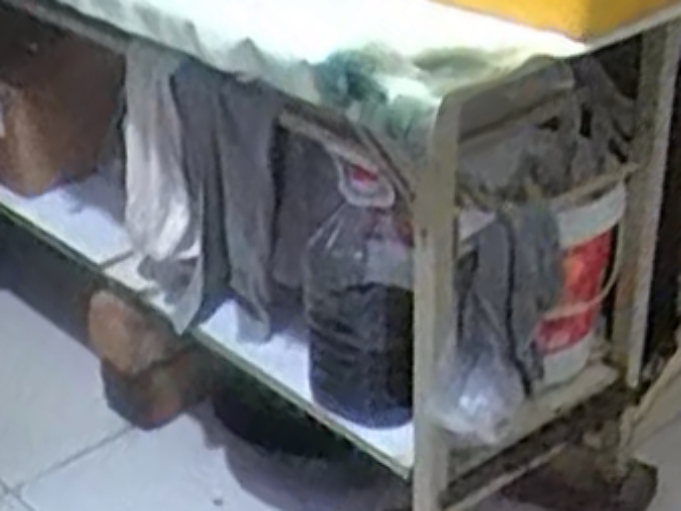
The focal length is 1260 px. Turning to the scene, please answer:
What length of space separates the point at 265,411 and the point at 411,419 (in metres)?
0.44

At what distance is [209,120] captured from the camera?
5.605 feet

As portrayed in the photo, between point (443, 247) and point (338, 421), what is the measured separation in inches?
12.69

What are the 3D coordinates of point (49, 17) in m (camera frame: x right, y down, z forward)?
(-0.450, -0.369, 1.933)

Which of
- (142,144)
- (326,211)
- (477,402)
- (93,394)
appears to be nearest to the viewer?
(477,402)

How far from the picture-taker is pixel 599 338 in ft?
5.88

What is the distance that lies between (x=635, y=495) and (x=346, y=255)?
0.58 meters

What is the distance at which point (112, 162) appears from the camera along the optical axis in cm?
210.1

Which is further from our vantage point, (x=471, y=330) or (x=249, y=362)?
(x=249, y=362)

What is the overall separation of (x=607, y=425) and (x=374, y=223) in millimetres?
521

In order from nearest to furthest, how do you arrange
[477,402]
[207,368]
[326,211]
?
[477,402], [326,211], [207,368]

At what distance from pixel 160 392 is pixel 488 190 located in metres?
0.69

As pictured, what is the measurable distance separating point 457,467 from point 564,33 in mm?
527

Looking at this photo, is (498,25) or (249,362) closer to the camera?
(498,25)

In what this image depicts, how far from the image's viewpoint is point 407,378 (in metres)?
1.56

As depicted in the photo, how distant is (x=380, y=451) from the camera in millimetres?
1585

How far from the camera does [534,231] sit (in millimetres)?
1547

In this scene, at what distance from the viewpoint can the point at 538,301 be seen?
1579 millimetres

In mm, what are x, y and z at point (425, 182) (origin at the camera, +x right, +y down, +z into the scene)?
(92, -79, 1416)

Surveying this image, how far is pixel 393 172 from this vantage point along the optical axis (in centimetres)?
147.3

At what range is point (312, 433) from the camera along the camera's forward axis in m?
1.85

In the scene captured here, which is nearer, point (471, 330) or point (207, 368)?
point (471, 330)

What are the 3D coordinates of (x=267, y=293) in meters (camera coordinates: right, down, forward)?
(-0.101, 0.053, 1.750)
